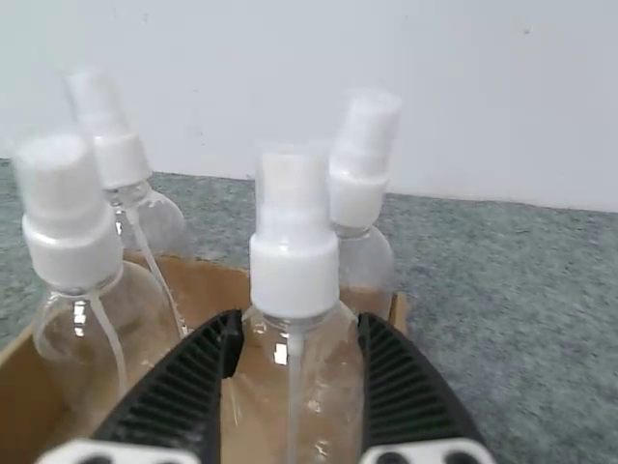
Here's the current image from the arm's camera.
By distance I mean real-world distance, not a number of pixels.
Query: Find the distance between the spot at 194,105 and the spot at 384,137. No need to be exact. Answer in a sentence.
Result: The Euclidean distance from the spot at 194,105 to the spot at 384,137 measures 16 cm.
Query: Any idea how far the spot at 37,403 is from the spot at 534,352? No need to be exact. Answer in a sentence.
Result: The 3D distance between the spot at 37,403 and the spot at 534,352 comes to 26 cm.
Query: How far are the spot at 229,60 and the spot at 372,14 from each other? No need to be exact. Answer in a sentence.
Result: The distance of the spot at 229,60 from the spot at 372,14 is about 11 cm.
